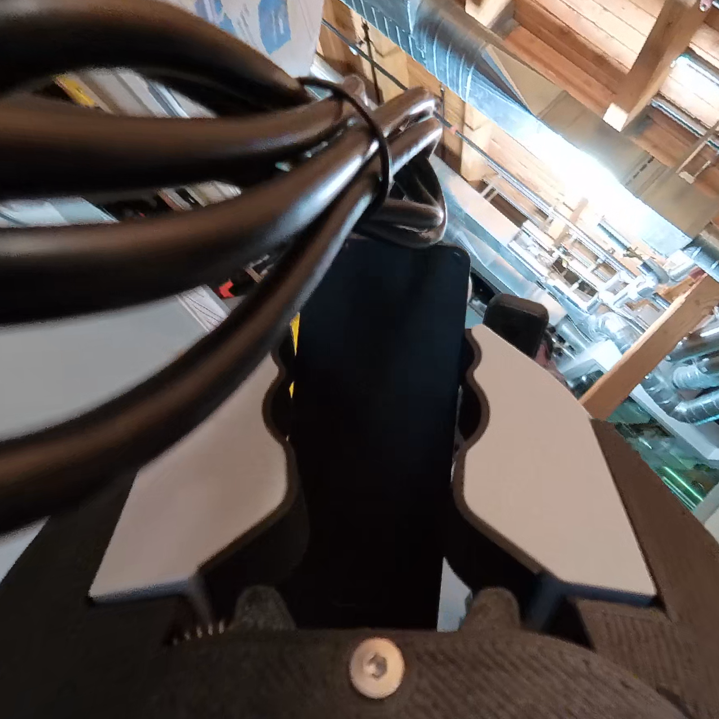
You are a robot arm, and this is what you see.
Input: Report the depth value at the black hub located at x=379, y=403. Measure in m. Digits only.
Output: 0.120
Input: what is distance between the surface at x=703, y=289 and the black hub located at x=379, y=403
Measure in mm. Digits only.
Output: 3607
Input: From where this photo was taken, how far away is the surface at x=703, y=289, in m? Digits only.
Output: 2.875
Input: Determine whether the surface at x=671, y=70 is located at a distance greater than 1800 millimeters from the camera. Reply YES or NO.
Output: YES.
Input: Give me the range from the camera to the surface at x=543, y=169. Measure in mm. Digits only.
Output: 4412
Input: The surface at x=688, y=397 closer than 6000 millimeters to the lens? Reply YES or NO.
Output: YES.
